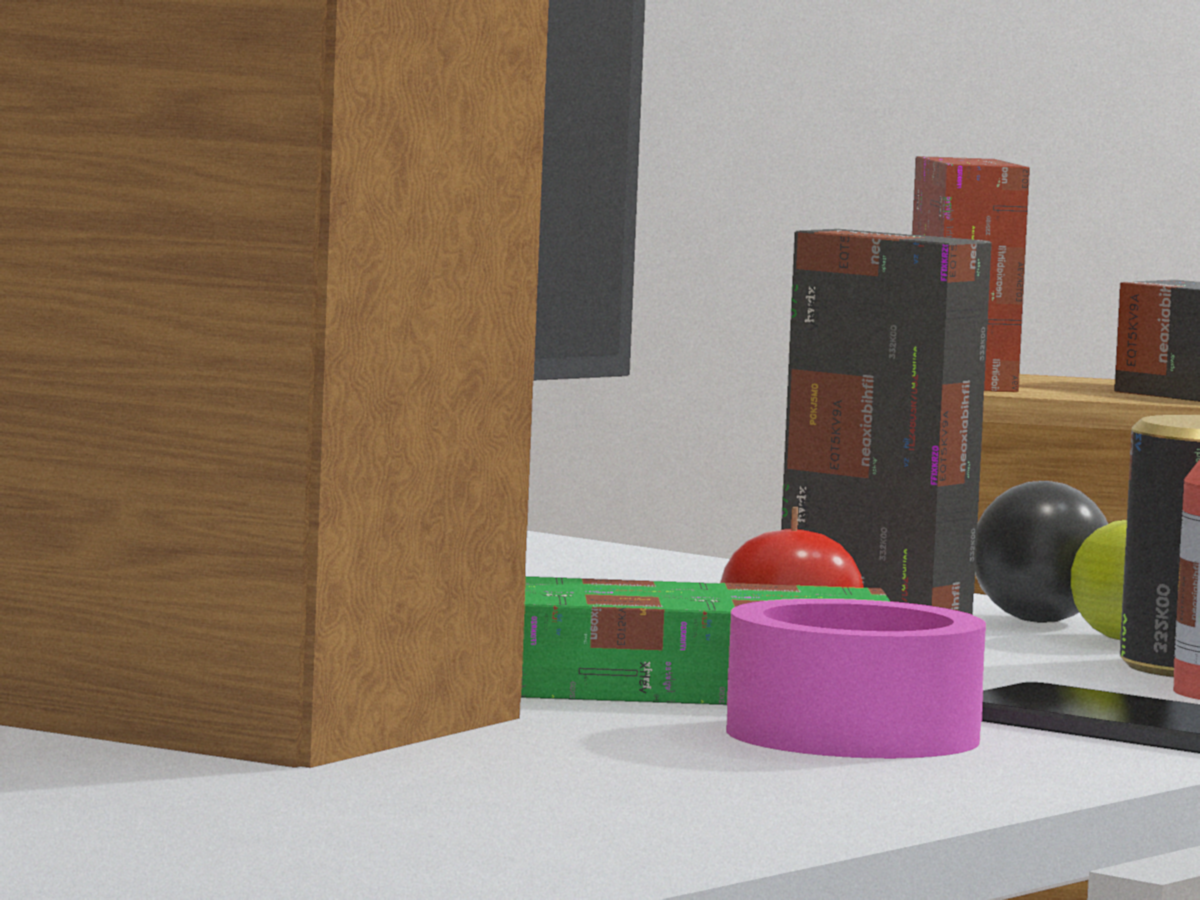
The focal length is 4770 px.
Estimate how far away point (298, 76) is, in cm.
175.3
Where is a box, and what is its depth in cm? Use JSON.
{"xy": [889, 406], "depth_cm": 212.9}
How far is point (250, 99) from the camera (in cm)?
176.4
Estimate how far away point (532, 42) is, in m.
1.871
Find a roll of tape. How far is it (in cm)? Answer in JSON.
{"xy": [855, 678], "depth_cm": 184.5}
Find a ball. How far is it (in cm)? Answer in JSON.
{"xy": [1034, 549], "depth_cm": 221.0}
